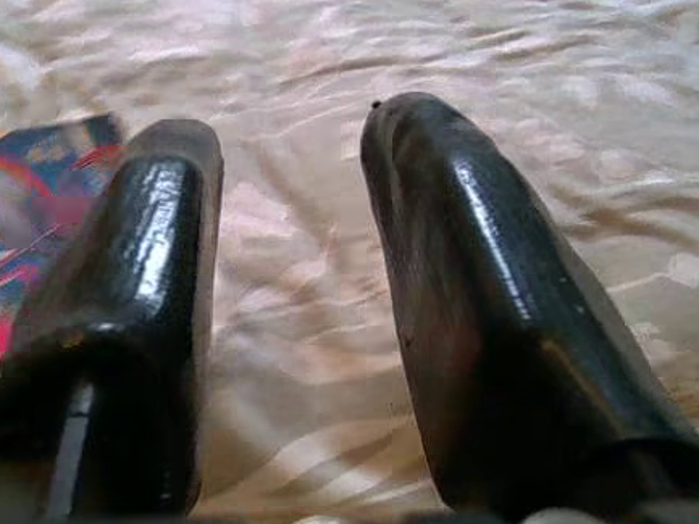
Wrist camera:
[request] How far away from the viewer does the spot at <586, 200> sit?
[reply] Approximately 0.356 m.
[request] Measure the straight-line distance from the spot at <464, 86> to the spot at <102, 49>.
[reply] Approximately 0.224 m.
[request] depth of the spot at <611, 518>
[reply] Approximately 0.071 m.
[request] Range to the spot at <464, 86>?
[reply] Approximately 0.401 m.
